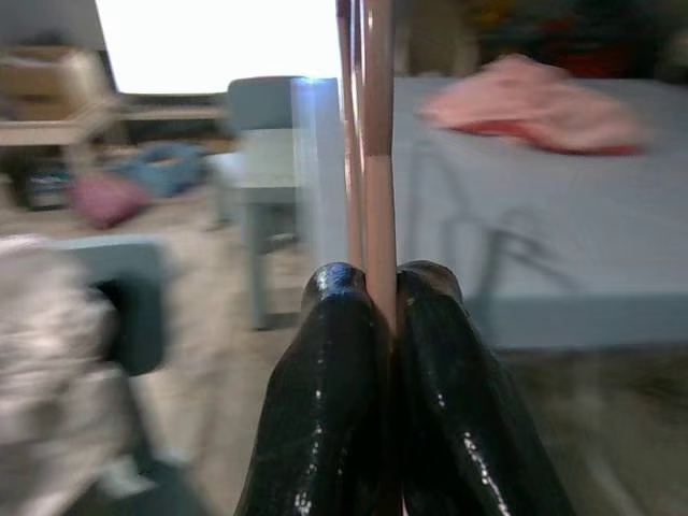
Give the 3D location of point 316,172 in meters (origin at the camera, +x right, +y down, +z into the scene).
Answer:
(-0.028, -0.080, 0.405)

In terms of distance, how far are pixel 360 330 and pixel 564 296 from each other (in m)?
0.225

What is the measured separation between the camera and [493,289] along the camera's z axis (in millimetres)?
255

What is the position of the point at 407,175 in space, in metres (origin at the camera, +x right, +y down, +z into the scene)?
(0.057, -0.077, 0.407)

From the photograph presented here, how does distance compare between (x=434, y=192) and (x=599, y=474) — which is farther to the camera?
(x=599, y=474)

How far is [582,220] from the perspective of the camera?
13.23 inches

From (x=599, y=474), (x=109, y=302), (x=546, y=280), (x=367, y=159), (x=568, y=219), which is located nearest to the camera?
(x=367, y=159)

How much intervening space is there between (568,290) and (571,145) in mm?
283

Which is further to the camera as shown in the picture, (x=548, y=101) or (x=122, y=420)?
(x=548, y=101)

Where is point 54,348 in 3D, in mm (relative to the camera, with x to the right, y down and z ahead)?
(-235, 73, 346)

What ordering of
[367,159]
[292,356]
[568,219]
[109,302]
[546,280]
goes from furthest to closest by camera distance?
[109,302] > [568,219] > [546,280] > [367,159] > [292,356]

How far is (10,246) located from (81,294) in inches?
2.63

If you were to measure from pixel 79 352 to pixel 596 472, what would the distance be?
1041 mm

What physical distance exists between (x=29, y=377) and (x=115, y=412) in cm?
7.0

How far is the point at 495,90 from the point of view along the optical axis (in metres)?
0.545

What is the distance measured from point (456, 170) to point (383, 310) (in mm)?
369

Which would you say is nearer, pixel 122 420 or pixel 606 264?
pixel 606 264

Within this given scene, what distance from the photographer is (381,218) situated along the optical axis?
8.6cm

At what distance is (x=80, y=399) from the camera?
33.9cm

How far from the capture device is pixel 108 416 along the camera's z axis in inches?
13.87

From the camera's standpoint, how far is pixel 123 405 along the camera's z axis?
14.64 inches

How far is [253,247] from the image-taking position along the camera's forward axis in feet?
3.835

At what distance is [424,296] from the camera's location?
73 millimetres
